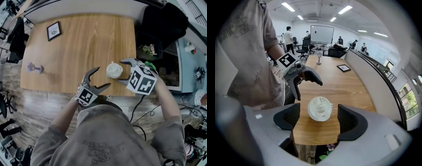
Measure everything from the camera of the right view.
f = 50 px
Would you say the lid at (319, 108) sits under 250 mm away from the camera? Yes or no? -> yes
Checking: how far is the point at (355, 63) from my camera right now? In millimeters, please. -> roughly 691 mm
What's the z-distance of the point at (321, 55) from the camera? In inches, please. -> roughly 24.6 in
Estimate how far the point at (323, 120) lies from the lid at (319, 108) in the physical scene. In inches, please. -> roughly 1.6 in
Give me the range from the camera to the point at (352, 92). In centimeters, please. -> roughly 42.6 cm
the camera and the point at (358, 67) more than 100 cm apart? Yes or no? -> no
